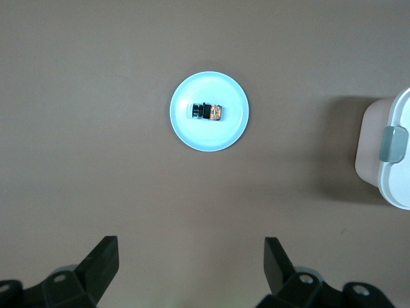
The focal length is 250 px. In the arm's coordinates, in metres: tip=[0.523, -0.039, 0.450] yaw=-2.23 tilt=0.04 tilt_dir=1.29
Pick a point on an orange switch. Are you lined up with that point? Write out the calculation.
Orange switch: pixel (208, 111)
Spot straight below the gripper: (209, 163)
Error right in the image ≈ 0.000 m
Error up in the image ≈ 0.124 m
Image right, in the arm's axes = (cos(yaw), sin(yaw)) = (cos(-2.23), sin(-2.23)) = (-0.612, -0.790)
Image up, in the arm's axes = (-sin(yaw), cos(yaw)) = (0.790, -0.612)
Move = error right * image right + error up * image up = 0.000 * (-0.612, -0.790) + 0.124 * (0.790, -0.612) = (0.098, -0.076) m
Goal = tip + move = (0.523, -0.039) + (0.098, -0.076) = (0.621, -0.115) m
Length of the move = sqrt(0.098^2 + (-0.076)^2) = 0.124 m
Lined up (within 0.02 m)? 0.124 >= 0.02, so no
